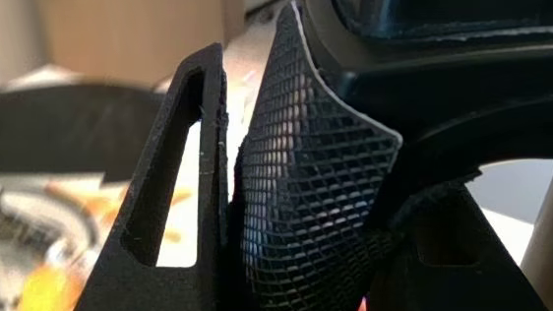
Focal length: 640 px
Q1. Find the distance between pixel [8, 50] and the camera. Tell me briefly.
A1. Pixel [8, 50] appears at a camera distance of 2.239m.

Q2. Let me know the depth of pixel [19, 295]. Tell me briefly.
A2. The depth of pixel [19, 295] is 0.553m.

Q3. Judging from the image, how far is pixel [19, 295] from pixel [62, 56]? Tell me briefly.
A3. Pixel [19, 295] and pixel [62, 56] are 1.993m apart.

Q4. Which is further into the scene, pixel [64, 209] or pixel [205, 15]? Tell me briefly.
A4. Of the pair pixel [64, 209] and pixel [205, 15], the one farther out is pixel [205, 15].

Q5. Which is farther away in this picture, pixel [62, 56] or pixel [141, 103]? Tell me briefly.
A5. Of pixel [62, 56] and pixel [141, 103], the one with the larger depth is pixel [62, 56].

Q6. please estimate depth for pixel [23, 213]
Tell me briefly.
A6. From the viewpoint of this photo, pixel [23, 213] is 0.662m away.

